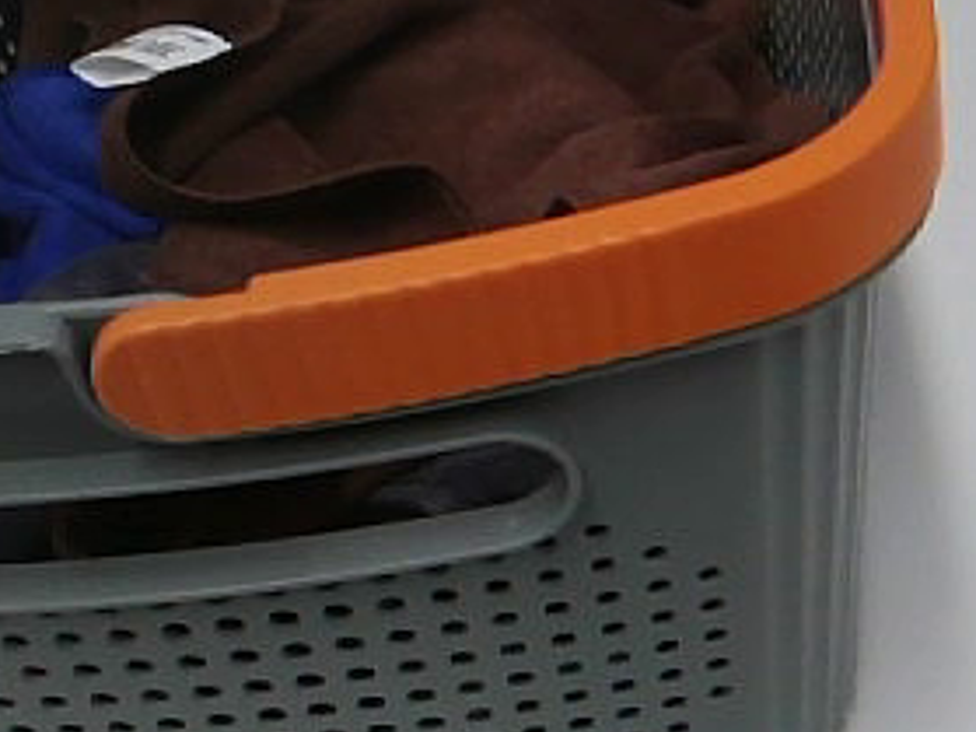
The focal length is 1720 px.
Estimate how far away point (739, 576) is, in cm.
34.9
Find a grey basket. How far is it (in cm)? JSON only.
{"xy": [599, 656], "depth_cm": 35.8}
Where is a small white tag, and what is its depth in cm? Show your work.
Location: (166, 50)
Endpoints: (78, 76), (214, 33)
Span in pixels = sqrt((214 - 78)^2 + (76 - 33)^2) = 143 px
Physical span ≈ 3.6 cm
Depth = focal length * physical span / span in pixels = 1720 * 3.6 / 143 = 43.3 cm
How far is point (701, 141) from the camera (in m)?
0.422
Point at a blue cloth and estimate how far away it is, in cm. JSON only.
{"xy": [15, 208], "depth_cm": 46.4}
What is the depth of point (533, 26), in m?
0.476
